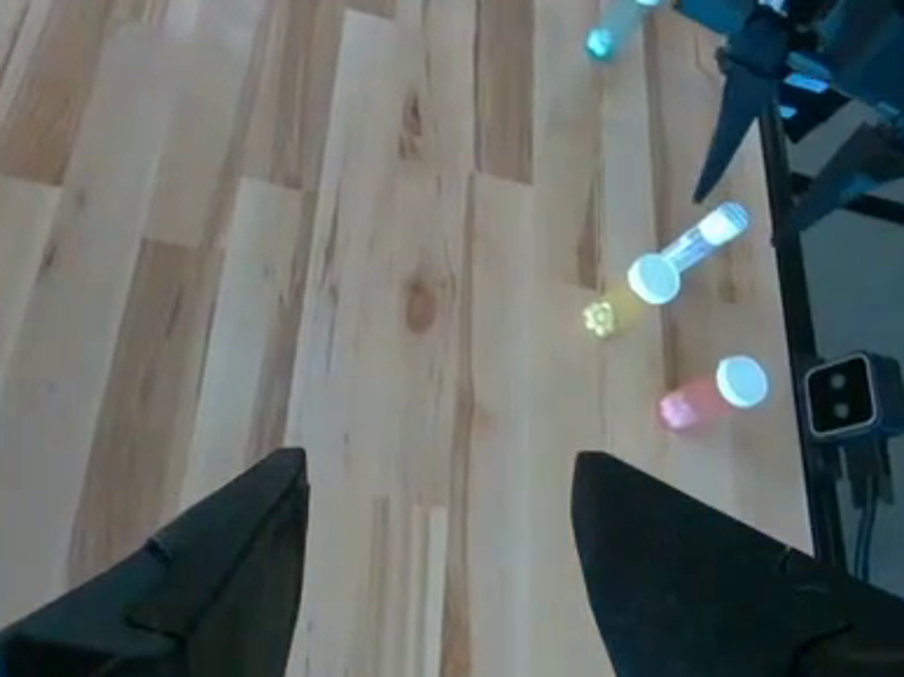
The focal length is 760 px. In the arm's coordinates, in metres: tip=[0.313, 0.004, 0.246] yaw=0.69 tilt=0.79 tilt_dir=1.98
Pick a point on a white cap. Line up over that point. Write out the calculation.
White cap: pixel (741, 374)
Spot straight below the gripper: (255, 617)
Error right in the image: about 0.236 m
Error up in the image: about 0.121 m
Image right, in the arm's axes = (cos(yaw), sin(yaw)) = (cos(0.69), sin(0.69)) = (0.771, 0.637)
Image up, in the arm's axes = (-sin(yaw), cos(yaw)) = (-0.637, 0.771)
Move = error right * image right + error up * image up = 0.236 * (0.771, 0.637) + 0.121 * (-0.637, 0.771) = (0.105, 0.244) m
Goal = tip + move = (0.313, 0.004) + (0.105, 0.244) = (0.418, 0.248) m
Length of the move = sqrt(0.105^2 + 0.244^2) = 0.266 m
Lined up before moving (within 0.02 m)? 0.266 >= 0.02, so no
